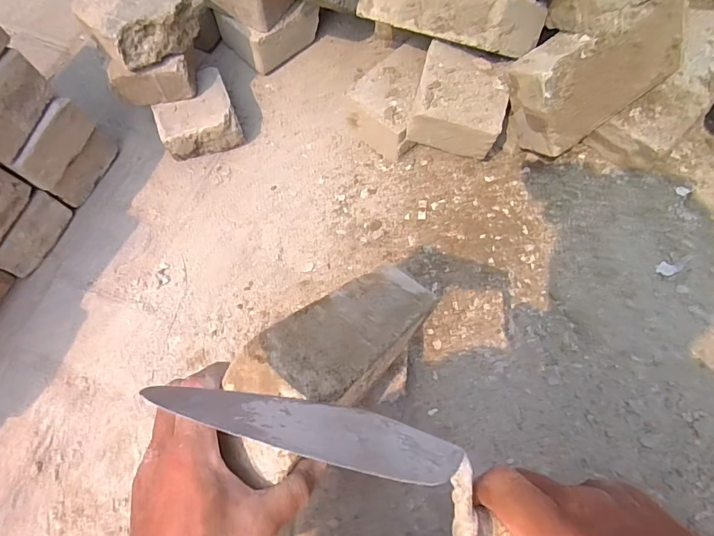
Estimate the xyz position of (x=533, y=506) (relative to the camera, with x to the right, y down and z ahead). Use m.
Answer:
(0.082, 0.111, 0.204)

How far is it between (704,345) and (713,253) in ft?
0.39

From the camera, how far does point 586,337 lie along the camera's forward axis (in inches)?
20.09

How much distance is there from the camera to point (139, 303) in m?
0.55

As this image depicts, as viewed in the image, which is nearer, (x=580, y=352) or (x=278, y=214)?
(x=580, y=352)

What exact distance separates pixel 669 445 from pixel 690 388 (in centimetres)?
6.7

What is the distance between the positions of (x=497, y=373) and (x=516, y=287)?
0.356ft

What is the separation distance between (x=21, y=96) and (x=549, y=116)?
567 mm

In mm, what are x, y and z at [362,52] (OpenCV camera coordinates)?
(9, -341, 695)

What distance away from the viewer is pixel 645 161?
0.56 metres

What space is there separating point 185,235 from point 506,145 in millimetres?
451

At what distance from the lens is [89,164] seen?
58.1cm

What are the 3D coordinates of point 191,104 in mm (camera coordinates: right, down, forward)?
(-221, -218, 584)

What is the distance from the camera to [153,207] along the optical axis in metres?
0.59

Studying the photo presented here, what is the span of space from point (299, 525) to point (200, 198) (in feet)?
1.39

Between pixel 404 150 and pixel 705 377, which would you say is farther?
pixel 404 150

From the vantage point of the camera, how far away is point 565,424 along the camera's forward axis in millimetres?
483

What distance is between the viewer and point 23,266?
54.5 centimetres

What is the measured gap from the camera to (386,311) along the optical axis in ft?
1.13

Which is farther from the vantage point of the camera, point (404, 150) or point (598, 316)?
point (404, 150)

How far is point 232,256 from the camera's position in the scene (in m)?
0.58
